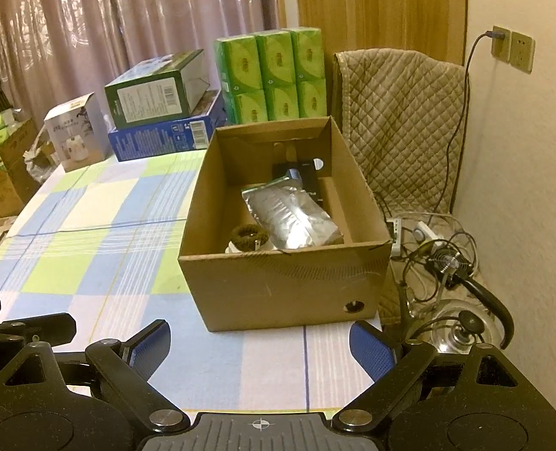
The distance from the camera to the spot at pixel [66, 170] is 792 mm.
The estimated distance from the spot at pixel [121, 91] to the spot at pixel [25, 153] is 894 mm.
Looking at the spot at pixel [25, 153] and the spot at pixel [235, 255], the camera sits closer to the spot at pixel [235, 255].
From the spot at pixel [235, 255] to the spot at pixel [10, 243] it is 656 mm.
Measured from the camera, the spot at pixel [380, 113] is 844 mm away.
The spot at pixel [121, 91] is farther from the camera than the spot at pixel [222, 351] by 300 mm.
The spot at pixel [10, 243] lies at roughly 578 mm from the camera.
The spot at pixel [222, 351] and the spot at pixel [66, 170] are 765 mm apart.
